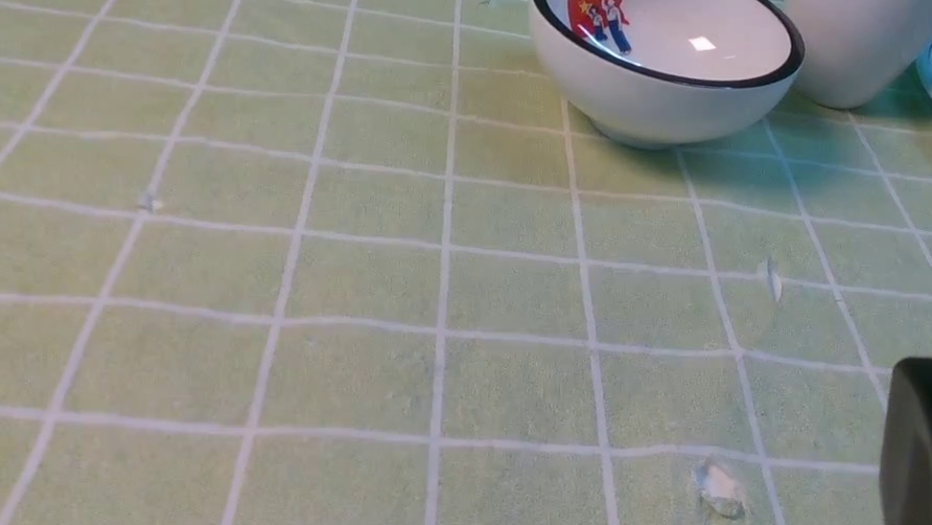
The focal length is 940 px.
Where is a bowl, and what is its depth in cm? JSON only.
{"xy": [669, 48], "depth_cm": 42.4}
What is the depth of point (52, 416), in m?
0.23
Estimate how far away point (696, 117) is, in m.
0.34
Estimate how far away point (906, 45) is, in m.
0.42
